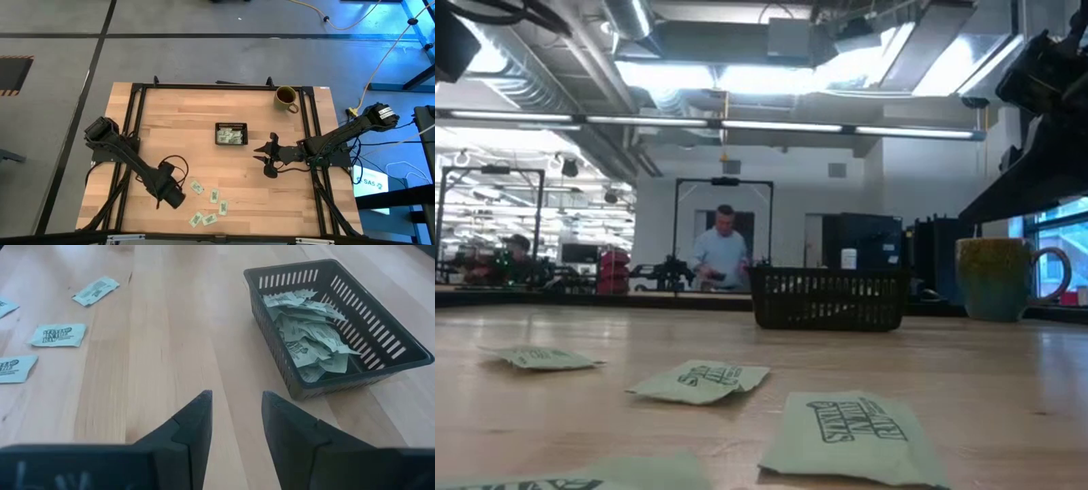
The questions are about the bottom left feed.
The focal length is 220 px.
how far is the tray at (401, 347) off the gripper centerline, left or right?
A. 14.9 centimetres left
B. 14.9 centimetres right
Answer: B
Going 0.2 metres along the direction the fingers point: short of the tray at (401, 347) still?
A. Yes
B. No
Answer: B
